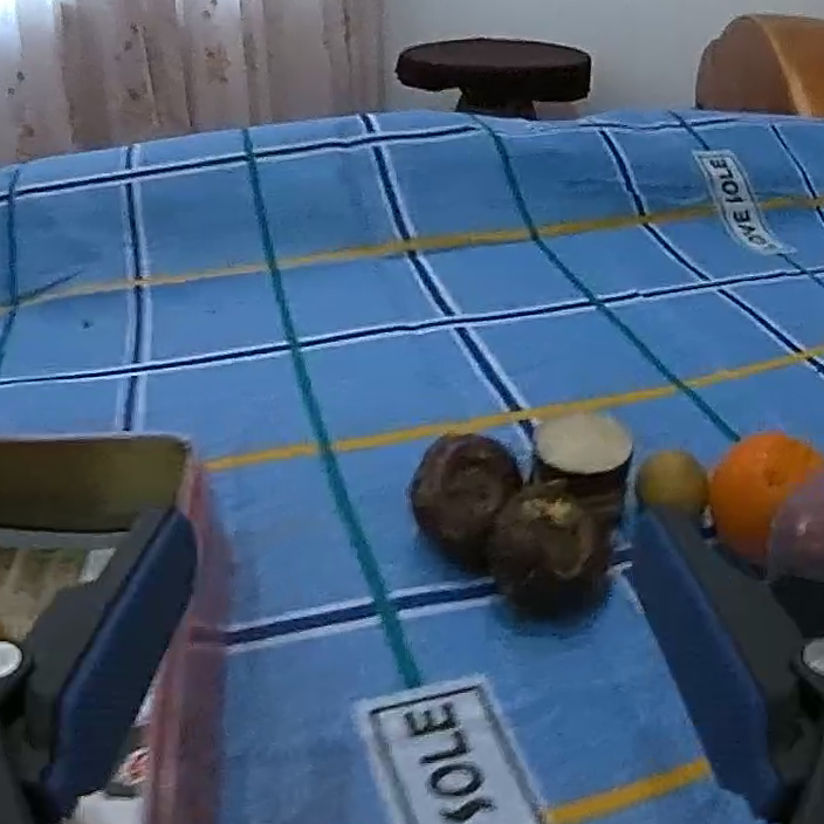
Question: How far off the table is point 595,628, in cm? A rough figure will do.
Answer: Approximately 0 cm.

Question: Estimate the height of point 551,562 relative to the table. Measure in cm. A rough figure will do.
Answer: Approximately 2 cm.

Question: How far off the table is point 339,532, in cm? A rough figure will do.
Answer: Approximately 0 cm.

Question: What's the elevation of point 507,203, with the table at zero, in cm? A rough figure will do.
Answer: Approximately 2 cm.

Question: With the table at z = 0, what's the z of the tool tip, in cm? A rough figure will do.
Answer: Approximately 8 cm.

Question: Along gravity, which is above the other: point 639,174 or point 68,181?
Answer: Point 68,181.

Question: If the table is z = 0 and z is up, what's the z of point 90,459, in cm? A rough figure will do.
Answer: Approximately 4 cm.

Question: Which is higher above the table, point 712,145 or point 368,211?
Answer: Point 712,145.

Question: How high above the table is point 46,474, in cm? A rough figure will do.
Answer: Approximately 3 cm.

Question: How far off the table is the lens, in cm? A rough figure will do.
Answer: Approximately 18 cm.

